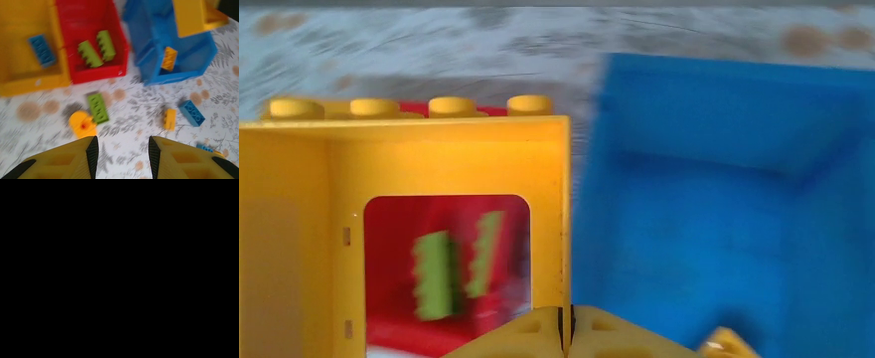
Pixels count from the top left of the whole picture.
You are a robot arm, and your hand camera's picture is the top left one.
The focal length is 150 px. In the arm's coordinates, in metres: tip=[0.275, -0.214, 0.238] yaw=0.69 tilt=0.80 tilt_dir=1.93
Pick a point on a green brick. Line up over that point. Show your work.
Green brick: pixel (98, 108)
Spot straight below the gripper: (88, 136)
Error right in the picture ≈ 0.016 m
Error up in the picture ≈ 0.058 m
Picture right, in the arm's axes = (cos(yaw), sin(yaw)) = (cos(0.69), sin(0.69)) = (0.771, 0.637)
Picture up, in the arm's axes = (-sin(yaw), cos(yaw)) = (-0.637, 0.771)
Move = error right * picture right + error up * picture up = 0.016 * (0.771, 0.637) + 0.058 * (-0.637, 0.771) = (-0.025, 0.055) m
New position = tip + move = (0.275, -0.214) + (-0.025, 0.055) = (0.250, -0.159) m
Distance to move = sqrt((-0.025)^2 + 0.055^2) = 0.060 m
Already lined up (within 0.02 m)? 0.060 >= 0.02, so no
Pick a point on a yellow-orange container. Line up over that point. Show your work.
Yellow-orange container: pixel (22, 80)
Spot straight below the gripper: (88, 136)
Error right in the picture ≈ -0.122 m
Error up in the picture ≈ 0.094 m
Picture right, in the arm's axes = (cos(yaw), sin(yaw)) = (cos(0.69), sin(0.69)) = (0.771, 0.637)
Picture up, in the arm's axes = (-sin(yaw), cos(yaw)) = (-0.637, 0.771)
Move = error right * picture right + error up * picture up = -0.122 * (0.771, 0.637) + 0.094 * (-0.637, 0.771) = (-0.154, -0.005) m
New position = tip + move = (0.275, -0.214) + (-0.154, -0.005) = (0.121, -0.219) m
Distance to move = sqrt((-0.154)^2 + (-0.005)^2) = 0.154 m
Already lined up (within 0.02 m)? 0.154 >= 0.02, so no
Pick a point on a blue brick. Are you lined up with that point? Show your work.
Blue brick: pixel (42, 50)
Spot straight below the gripper: (88, 136)
Error right in the picture ≈ -0.105 m
Error up in the picture ≈ 0.170 m
Picture right, in the arm's axes = (cos(yaw), sin(yaw)) = (cos(0.69), sin(0.69)) = (0.771, 0.637)
Picture up, in the arm's axes = (-sin(yaw), cos(yaw)) = (-0.637, 0.771)
Move = error right * picture right + error up * picture up = -0.105 * (0.771, 0.637) + 0.170 * (-0.637, 0.771) = (-0.189, 0.064) m
New position = tip + move = (0.275, -0.214) + (-0.189, 0.064) = (0.086, -0.150) m
Distance to move = sqrt((-0.189)^2 + 0.064^2) = 0.200 m
Lined up (within 0.02 m)? 0.200 >= 0.02, so no
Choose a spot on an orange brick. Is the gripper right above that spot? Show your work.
Orange brick: pixel (169, 58)
Spot straight below the gripper: (88, 136)
Error right in the picture ≈ 0.197 m
Error up in the picture ≈ 0.194 m
Picture right, in the arm's axes = (cos(yaw), sin(yaw)) = (cos(0.69), sin(0.69)) = (0.771, 0.637)
Picture up, in the arm's axes = (-sin(yaw), cos(yaw)) = (-0.637, 0.771)
Move = error right * picture right + error up * picture up = 0.197 * (0.771, 0.637) + 0.194 * (-0.637, 0.771) = (0.028, 0.275) m
New position = tip + move = (0.275, -0.214) + (0.028, 0.275) = (0.303, 0.061) m
Distance to move = sqrt(0.028^2 + 0.275^2) = 0.276 m
Lined up (within 0.02 m)? 0.276 >= 0.02, so no
